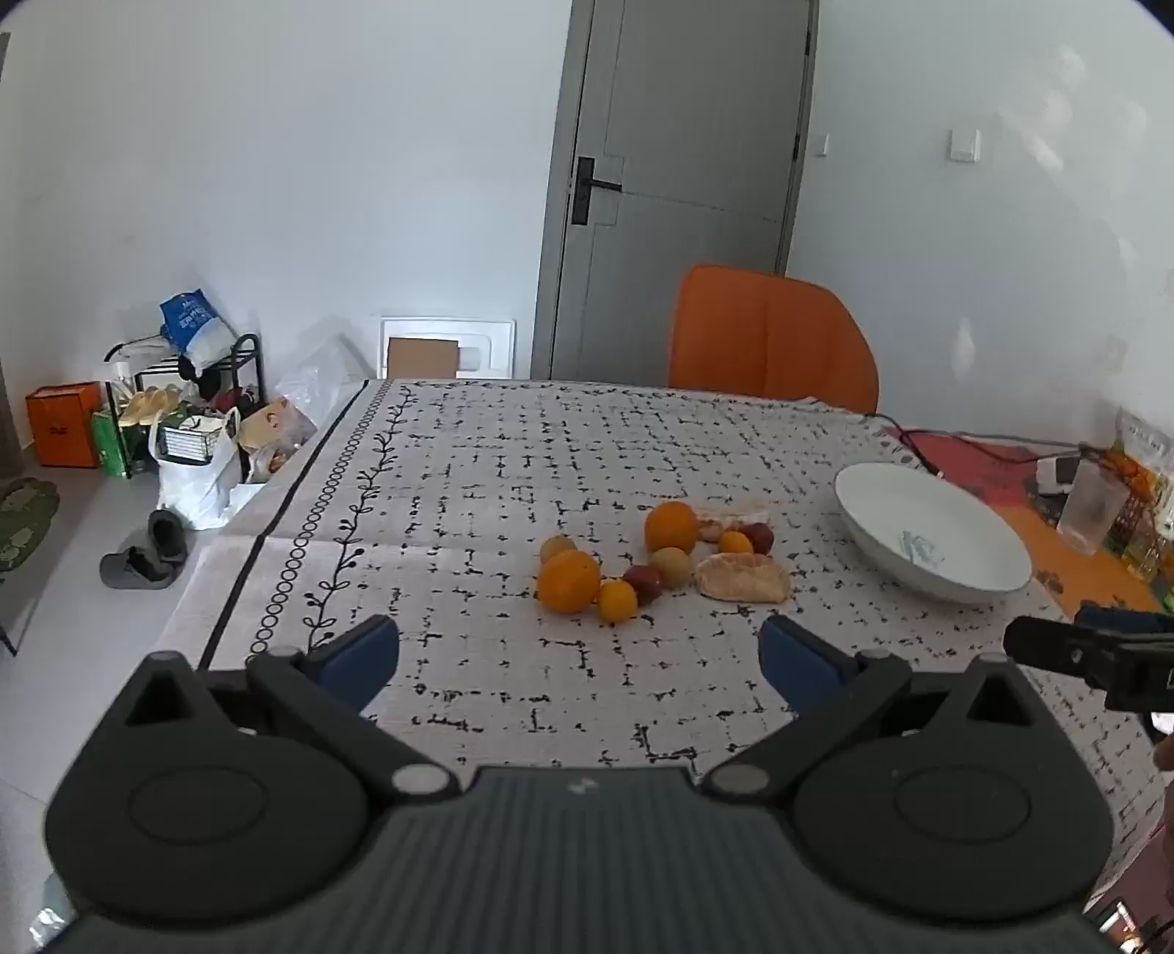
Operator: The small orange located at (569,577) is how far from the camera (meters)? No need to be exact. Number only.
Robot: 0.31
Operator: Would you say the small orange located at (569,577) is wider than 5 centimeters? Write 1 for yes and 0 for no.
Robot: 0
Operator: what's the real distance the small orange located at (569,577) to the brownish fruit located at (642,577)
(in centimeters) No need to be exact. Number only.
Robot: 5
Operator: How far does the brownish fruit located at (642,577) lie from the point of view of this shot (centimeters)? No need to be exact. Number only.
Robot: 33
